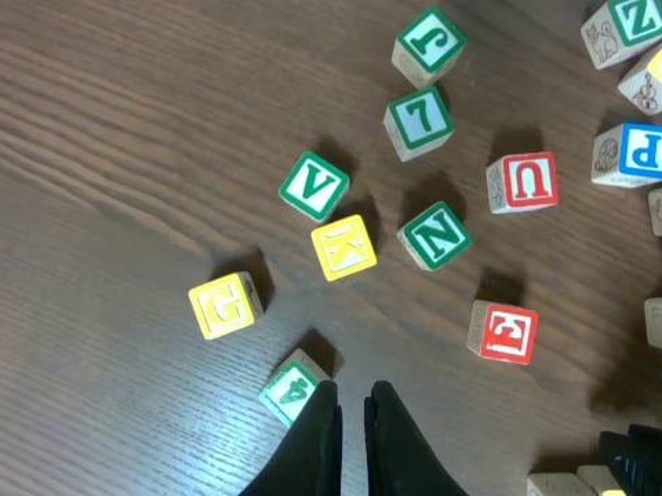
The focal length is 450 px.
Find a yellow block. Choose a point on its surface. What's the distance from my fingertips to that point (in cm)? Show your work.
Where the fingertips would meet: pixel (344, 406), depth ≈ 9.5 cm
Yellow block: pixel (341, 240), depth ≈ 25.1 cm
Ahead = object depth − fingertip depth = 25.1 − 9.5 = 15.6 cm
Right of the fingertips ≈ -0.3 cm
Down from the fingertips ≈ -3.8 cm
Straight-line distance = √(ahead² + right² + down²) = √(15.6² + (-0.3)² + (-3.8)²) = 16.1 cm
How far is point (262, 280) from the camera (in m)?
0.280
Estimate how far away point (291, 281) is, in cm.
28.0
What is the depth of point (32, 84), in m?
0.283
